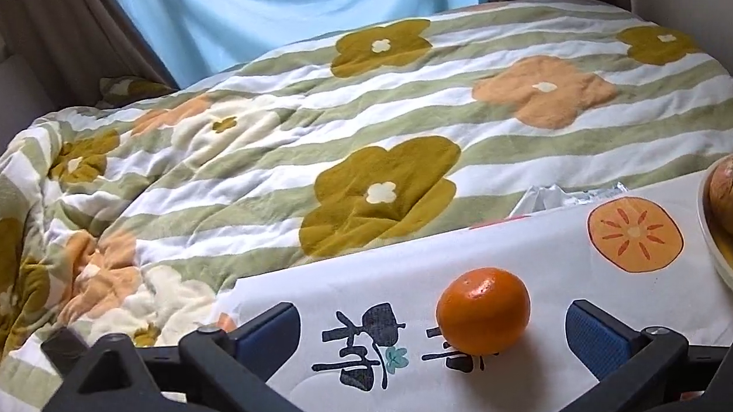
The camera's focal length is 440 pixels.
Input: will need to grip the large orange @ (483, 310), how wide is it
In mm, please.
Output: 62 mm
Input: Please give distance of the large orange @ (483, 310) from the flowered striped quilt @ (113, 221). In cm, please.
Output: 89.3 cm
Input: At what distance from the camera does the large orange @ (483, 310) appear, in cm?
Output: 26.6 cm
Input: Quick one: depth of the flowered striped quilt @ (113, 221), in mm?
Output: 773 mm
